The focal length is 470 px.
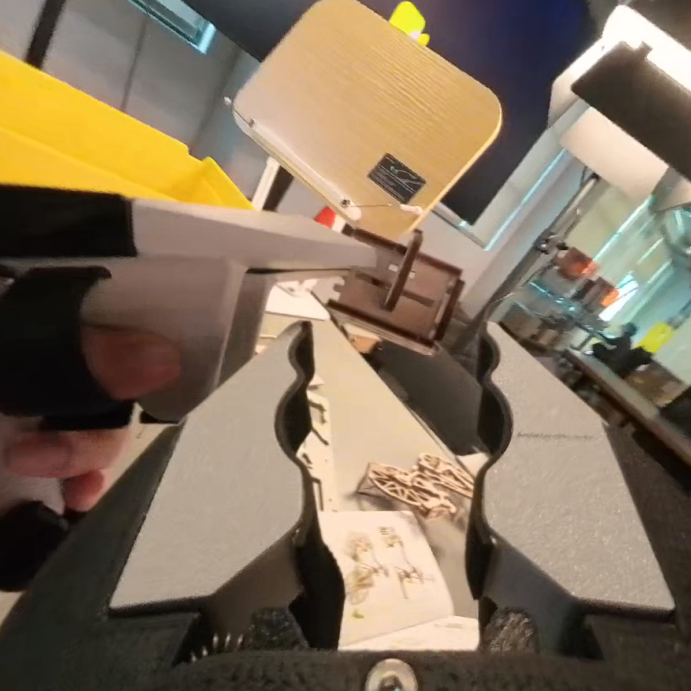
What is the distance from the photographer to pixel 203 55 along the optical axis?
106.95 inches

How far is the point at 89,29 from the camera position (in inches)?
95.59

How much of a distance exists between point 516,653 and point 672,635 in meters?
0.021

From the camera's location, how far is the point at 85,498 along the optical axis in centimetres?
16.4

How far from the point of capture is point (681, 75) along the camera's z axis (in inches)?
18.75

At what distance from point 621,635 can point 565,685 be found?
0.013 meters

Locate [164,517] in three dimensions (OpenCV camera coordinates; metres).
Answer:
(-0.028, 0.028, 0.077)

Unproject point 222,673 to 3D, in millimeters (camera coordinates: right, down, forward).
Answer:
(-13, 36, 52)

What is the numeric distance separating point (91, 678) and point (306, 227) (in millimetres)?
112

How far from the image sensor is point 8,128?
1.727ft

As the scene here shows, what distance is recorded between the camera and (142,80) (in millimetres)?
2648

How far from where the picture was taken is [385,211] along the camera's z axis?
58.9 cm

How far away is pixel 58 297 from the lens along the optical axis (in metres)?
0.127

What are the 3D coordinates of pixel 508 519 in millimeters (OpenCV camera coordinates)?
(26, 28, 70)

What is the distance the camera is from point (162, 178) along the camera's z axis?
62.7 centimetres
